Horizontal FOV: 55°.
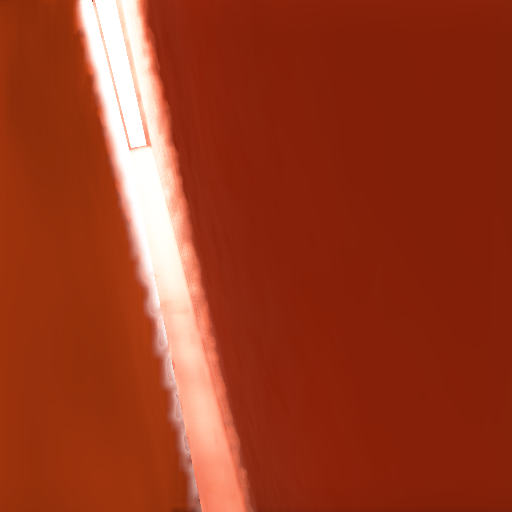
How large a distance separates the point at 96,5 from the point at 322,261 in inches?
65.51

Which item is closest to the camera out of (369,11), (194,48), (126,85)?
(369,11)

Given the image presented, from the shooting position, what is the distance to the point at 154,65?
732 millimetres

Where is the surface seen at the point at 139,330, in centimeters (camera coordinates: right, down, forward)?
(-11.9, 7.6, 49.9)

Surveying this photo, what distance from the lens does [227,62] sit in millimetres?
231

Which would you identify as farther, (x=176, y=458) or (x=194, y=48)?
(x=176, y=458)

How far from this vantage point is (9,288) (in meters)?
0.129

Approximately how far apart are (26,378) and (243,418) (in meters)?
0.498

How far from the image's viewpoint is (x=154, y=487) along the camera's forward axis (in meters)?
0.332

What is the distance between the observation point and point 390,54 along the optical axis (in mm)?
91

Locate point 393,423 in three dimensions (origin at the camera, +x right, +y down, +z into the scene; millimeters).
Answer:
(37, 45, 130)

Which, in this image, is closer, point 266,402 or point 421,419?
point 421,419

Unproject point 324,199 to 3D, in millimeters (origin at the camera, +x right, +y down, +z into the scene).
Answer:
(20, -17, 143)

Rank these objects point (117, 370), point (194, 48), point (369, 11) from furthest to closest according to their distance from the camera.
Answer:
point (194, 48) → point (117, 370) → point (369, 11)

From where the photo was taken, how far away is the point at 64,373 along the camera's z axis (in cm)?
16.5

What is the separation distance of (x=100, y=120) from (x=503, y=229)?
25.21 inches

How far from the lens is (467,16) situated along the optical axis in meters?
0.069

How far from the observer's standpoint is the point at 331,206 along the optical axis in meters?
0.139

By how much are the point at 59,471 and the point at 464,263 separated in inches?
4.71

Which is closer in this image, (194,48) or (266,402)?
(194,48)

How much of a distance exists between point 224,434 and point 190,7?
0.984 metres

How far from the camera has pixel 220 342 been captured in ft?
2.242
